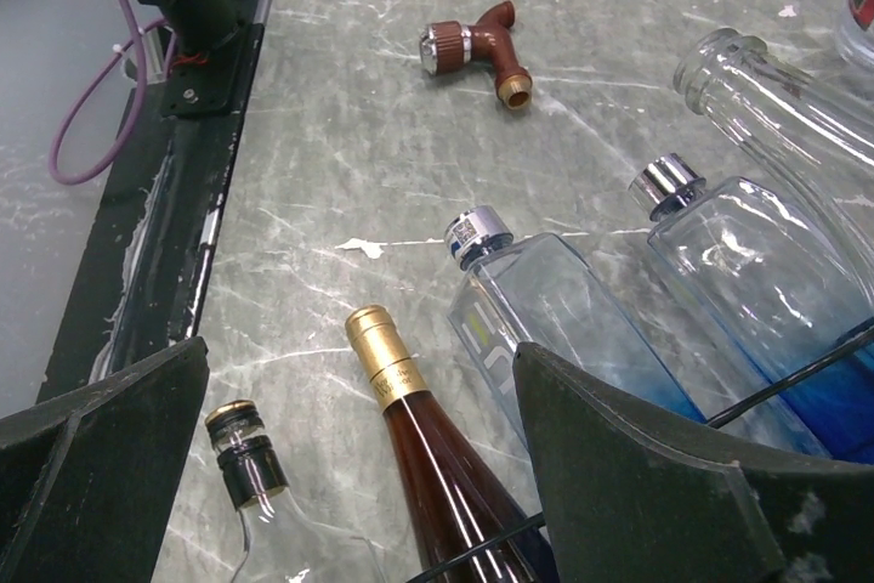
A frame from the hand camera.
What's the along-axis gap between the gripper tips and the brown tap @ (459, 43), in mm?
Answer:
330 millimetres.
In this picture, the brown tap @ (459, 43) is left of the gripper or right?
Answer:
Right.
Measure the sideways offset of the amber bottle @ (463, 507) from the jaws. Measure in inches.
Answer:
Right by 1.8 inches.
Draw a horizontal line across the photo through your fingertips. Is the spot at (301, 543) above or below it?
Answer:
Below.
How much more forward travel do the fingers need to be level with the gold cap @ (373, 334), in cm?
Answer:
9.4 centimetres.
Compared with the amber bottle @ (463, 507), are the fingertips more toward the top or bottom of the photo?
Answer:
Top.
